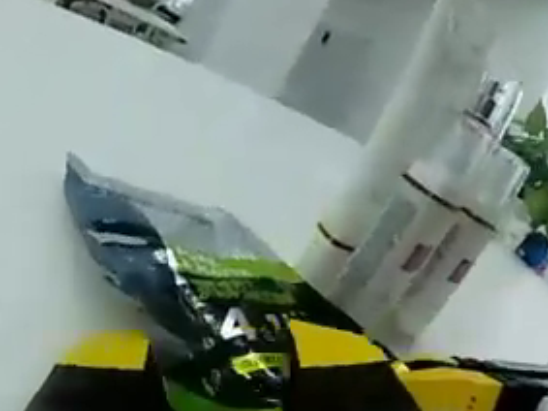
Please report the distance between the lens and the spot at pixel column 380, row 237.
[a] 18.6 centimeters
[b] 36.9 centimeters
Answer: a
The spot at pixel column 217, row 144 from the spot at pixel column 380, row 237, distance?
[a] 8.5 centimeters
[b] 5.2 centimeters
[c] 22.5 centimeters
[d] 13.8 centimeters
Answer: c
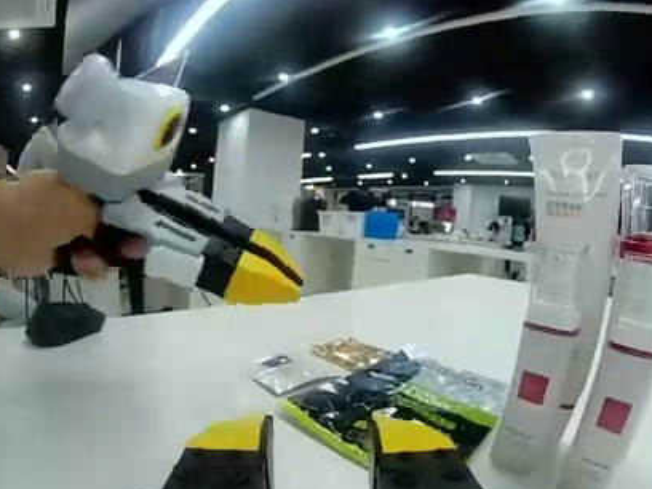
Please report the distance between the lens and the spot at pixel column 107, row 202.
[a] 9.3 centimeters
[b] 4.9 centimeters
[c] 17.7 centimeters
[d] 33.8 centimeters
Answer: c
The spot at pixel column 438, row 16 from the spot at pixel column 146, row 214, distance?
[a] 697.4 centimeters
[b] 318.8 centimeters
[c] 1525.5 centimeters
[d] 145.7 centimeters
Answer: b
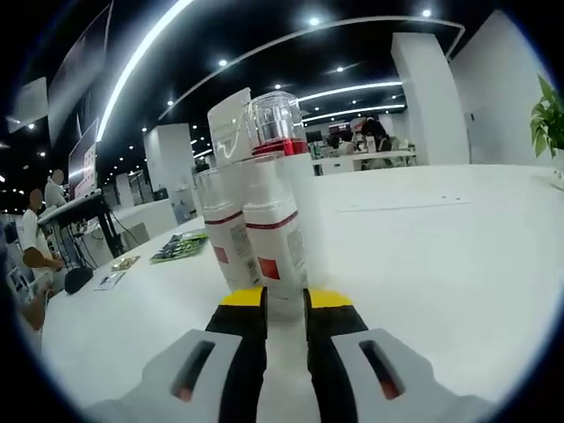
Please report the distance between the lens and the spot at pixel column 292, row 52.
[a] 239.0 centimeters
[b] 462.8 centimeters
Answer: a
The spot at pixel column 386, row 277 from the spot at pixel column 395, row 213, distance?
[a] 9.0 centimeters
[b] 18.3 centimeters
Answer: b
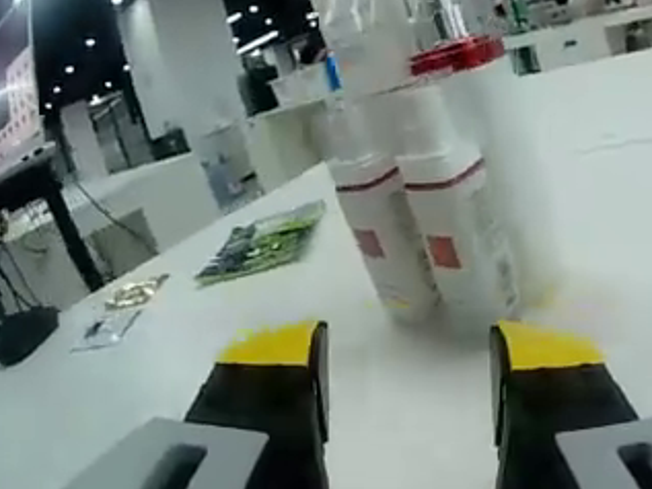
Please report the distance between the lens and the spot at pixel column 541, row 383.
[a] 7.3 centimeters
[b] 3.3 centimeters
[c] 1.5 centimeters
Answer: a
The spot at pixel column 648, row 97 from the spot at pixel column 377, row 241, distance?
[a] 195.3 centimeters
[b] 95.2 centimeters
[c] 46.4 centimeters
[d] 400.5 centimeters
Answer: c
